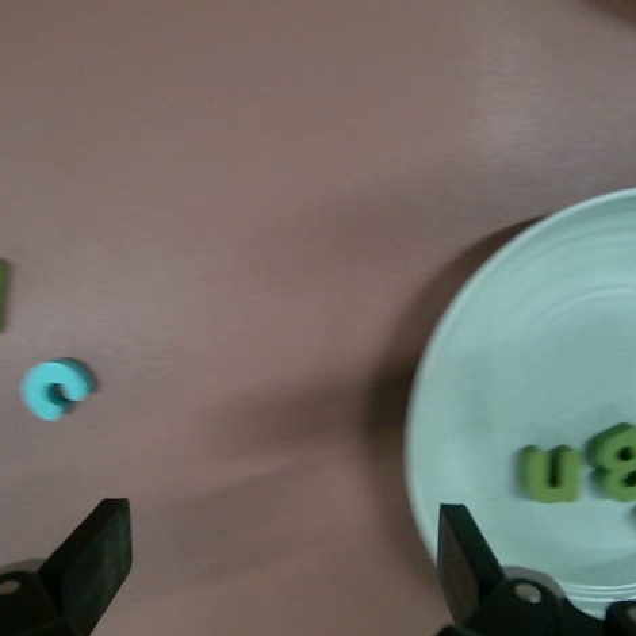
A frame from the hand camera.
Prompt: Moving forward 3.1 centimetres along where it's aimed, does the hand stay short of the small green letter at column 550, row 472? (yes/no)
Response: yes

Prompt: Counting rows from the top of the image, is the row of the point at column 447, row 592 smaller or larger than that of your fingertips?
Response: The row number is larger for the point at column 447, row 592.

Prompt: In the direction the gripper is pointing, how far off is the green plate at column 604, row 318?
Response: Looks like 6.5 centimetres.

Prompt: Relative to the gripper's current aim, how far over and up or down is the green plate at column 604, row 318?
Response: Jog 13.2 centimetres right and 6.2 centimetres up.

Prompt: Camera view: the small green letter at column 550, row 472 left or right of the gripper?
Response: That's right.

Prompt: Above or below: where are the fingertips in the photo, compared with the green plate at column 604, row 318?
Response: The fingertips appear below the green plate at column 604, row 318 in the photo.

